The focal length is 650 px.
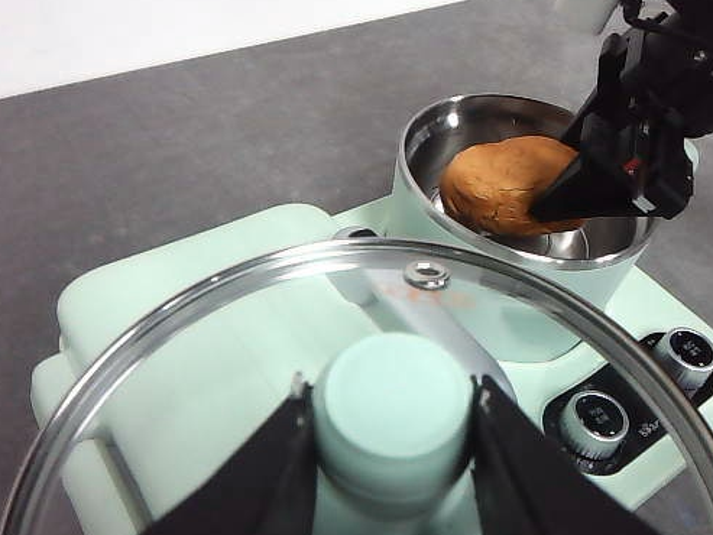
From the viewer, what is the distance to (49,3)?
1.872 feet

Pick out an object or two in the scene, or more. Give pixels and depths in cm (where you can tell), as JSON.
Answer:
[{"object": "glass lid", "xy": [211, 376]}, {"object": "steamer", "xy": [427, 136], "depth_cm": 41.3}, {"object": "potato", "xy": [506, 181], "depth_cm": 37.9}]

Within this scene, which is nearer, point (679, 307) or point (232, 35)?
point (679, 307)

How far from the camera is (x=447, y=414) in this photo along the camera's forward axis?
0.363 ft

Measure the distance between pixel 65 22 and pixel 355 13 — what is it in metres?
0.321

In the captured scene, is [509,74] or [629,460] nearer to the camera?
[629,460]

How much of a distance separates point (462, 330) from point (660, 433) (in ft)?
0.434

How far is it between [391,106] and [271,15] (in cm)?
17.1

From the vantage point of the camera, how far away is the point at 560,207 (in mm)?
364

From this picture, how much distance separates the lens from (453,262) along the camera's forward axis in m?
0.202

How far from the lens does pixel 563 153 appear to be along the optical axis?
38.9 centimetres

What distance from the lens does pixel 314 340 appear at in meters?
0.348

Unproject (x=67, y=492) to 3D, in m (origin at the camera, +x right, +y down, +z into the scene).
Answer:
(-0.129, 0.101, 0.308)

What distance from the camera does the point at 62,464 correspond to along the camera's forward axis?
0.153m

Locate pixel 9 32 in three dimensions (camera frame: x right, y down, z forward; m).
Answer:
(-0.292, -0.199, 0.568)

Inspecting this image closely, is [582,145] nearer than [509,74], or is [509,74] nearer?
[582,145]

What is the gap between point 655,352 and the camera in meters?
0.394

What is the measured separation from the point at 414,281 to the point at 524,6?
0.779m
